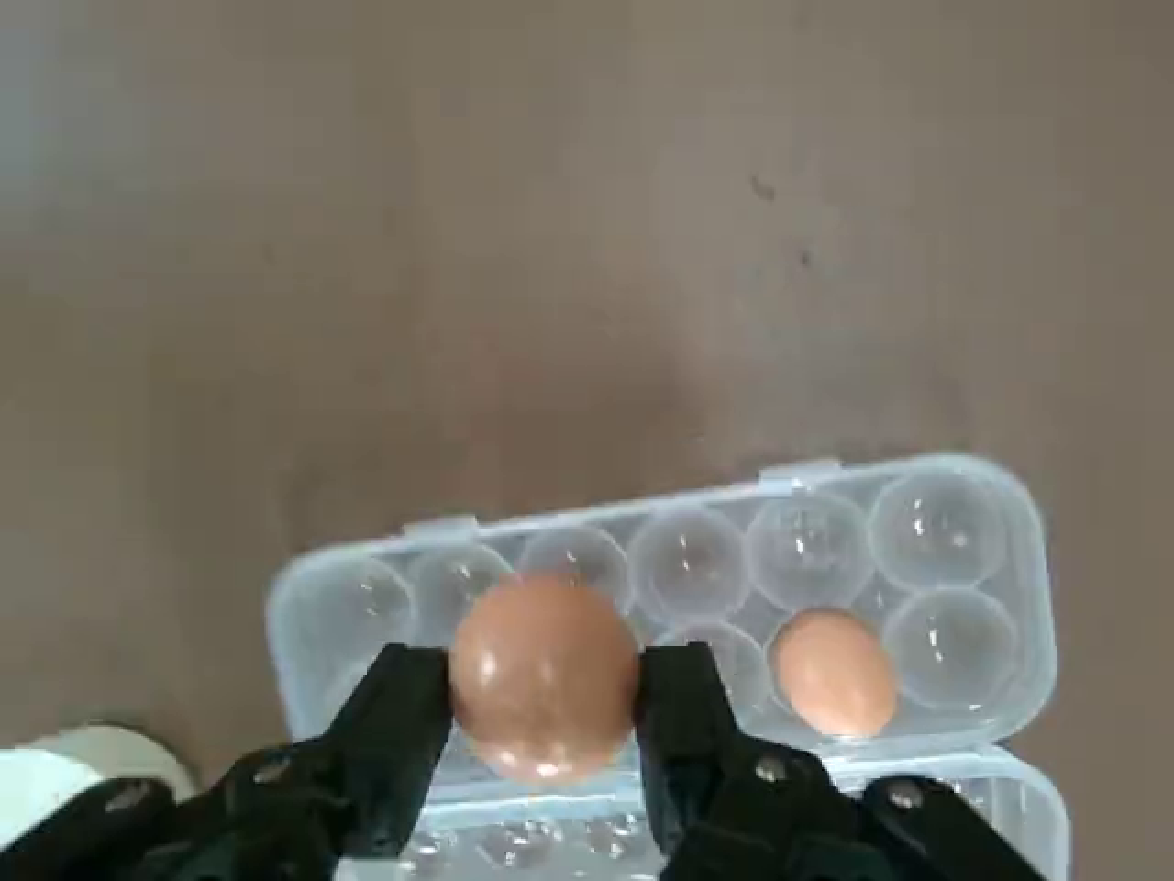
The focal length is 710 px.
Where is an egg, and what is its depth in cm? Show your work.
Position in the image: (543, 659)
Opposite edges: (450, 679), (637, 679)
Span in pixels = 637 − 450 = 187 px
True span ≈ 3.3 cm
Depth = focal length × true span ÷ span in pixels = 710 × 3.3 ÷ 187 = 12.5 cm
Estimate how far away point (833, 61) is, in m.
0.282
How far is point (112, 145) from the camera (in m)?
0.324
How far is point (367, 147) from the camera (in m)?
0.310
